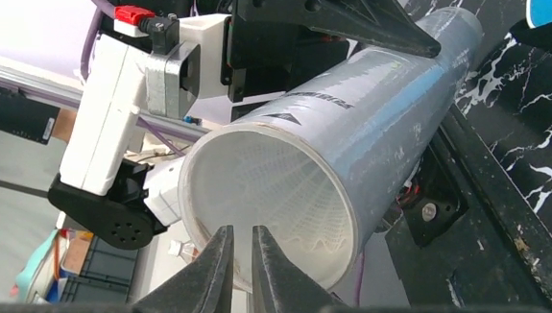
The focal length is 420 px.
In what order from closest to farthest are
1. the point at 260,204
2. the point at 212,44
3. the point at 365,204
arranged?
1. the point at 365,204
2. the point at 260,204
3. the point at 212,44

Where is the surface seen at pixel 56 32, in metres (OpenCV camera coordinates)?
(-0.357, -0.201, 0.656)

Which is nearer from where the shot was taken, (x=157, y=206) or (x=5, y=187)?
(x=157, y=206)

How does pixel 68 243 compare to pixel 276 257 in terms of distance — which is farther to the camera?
pixel 68 243

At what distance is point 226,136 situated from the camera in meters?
0.136

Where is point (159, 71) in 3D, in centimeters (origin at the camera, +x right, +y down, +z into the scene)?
(-7.1, -5.2, 25.2)

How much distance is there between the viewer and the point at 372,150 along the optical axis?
0.469 feet

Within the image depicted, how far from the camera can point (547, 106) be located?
1.161ft

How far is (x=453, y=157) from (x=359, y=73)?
11.28 inches

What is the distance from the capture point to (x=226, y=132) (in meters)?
0.134

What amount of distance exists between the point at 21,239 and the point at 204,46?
282.6 cm

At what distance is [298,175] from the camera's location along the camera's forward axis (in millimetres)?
151

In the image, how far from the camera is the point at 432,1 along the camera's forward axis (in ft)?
1.873

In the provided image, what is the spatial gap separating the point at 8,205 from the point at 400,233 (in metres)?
2.916

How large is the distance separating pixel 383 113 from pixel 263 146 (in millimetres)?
52

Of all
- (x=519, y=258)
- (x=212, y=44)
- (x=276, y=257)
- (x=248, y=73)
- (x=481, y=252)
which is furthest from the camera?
(x=481, y=252)

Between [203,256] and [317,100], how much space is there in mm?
75

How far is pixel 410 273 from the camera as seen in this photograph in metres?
0.441

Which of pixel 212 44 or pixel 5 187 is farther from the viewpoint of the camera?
pixel 5 187

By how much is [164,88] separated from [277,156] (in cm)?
13.7

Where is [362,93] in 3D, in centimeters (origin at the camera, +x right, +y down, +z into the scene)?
(3.4, -2.5, 17.1)

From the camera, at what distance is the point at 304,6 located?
0.259 m

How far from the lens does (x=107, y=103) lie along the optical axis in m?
0.386
